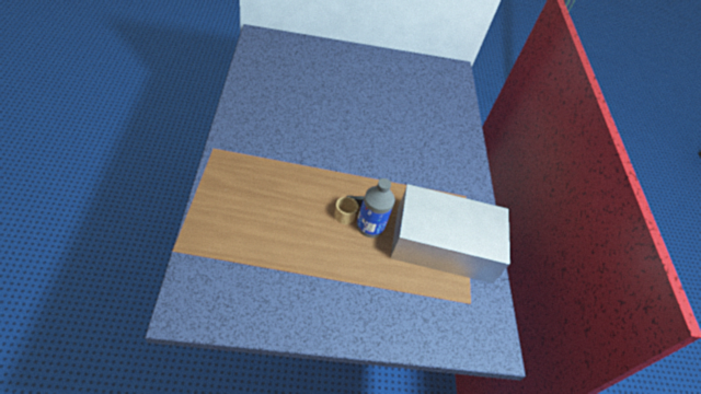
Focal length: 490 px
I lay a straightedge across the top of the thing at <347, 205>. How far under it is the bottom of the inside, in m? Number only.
0.042
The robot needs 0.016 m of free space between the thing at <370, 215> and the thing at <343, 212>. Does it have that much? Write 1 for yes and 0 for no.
0
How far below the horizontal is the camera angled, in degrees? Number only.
51
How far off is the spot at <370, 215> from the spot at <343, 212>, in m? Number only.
0.079
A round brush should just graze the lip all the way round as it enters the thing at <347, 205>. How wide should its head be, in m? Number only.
0.048
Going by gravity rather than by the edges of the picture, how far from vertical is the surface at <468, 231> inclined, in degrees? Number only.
90
